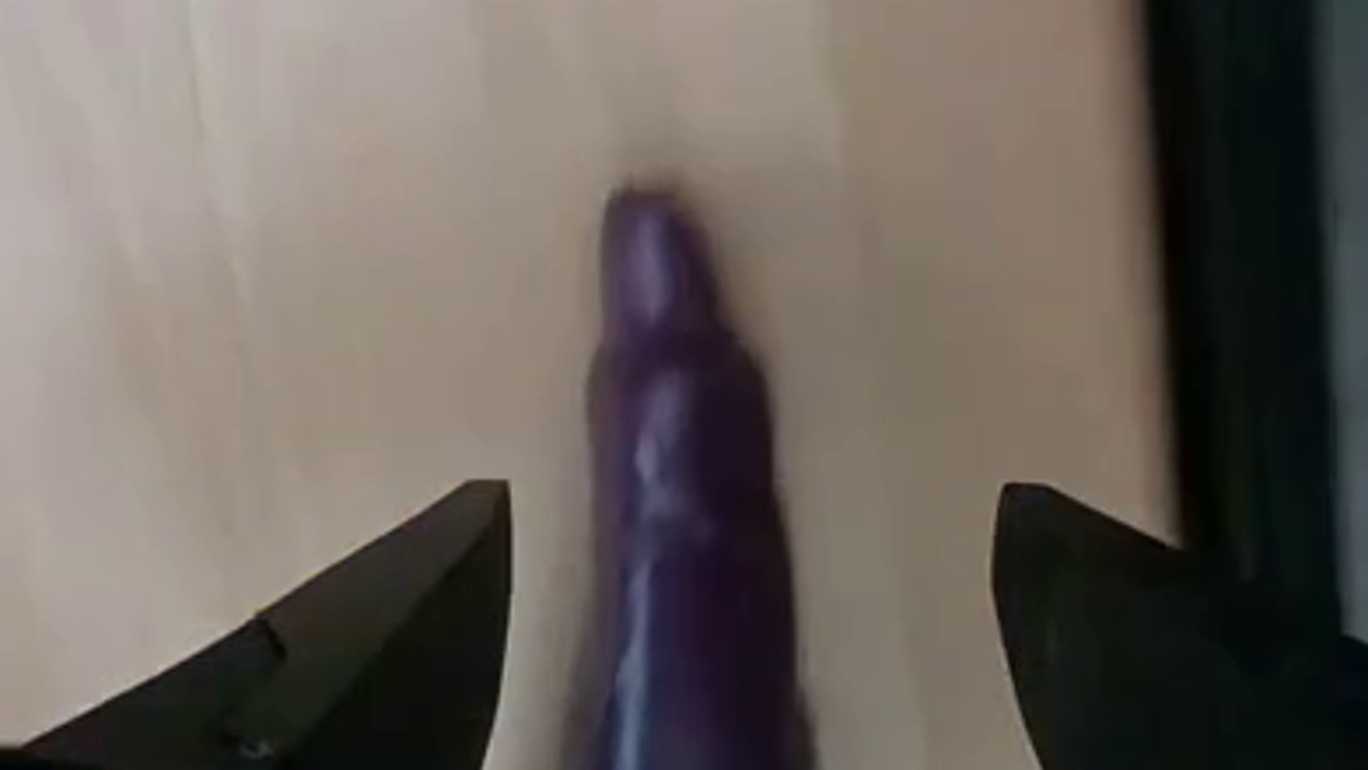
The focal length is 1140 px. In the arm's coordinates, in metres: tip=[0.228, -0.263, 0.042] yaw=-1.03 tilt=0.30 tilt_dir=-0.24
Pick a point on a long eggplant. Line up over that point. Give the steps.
Long eggplant: at (684, 537)
Spot straight below the gripper: (612, 428)
Offset right in the image ≈ 0.010 m
Offset up in the image ≈ -0.015 m
Image right, in the arm's axes = (cos(yaw), sin(yaw)) = (cos(-1.03), sin(-1.03)) = (0.515, -0.857)
Image up, in the arm's axes = (-sin(yaw), cos(yaw)) = (0.857, 0.515)
Move = offset right * image right + offset up * image up = 0.010 * (0.515, -0.857) + (-0.015) * (0.857, 0.515) = (-0.008, -0.016) m
Goal = tip + move = (0.228, -0.263) + (-0.008, -0.016) = (0.220, -0.279) m
Length of the move = sqrt((-0.008)^2 + (-0.016)^2) = 0.018 m
Lined up before the move (within 0.02 m)? 0.018 < 0.02, so yes
